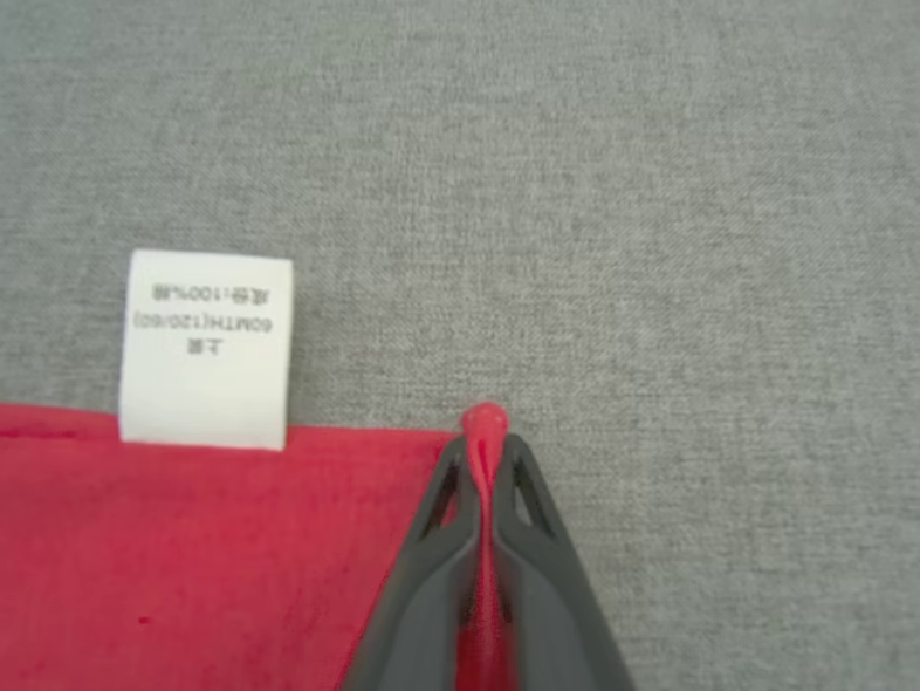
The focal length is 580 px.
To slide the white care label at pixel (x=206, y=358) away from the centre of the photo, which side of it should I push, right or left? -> Right.
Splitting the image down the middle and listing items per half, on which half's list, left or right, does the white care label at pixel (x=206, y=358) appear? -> Left.
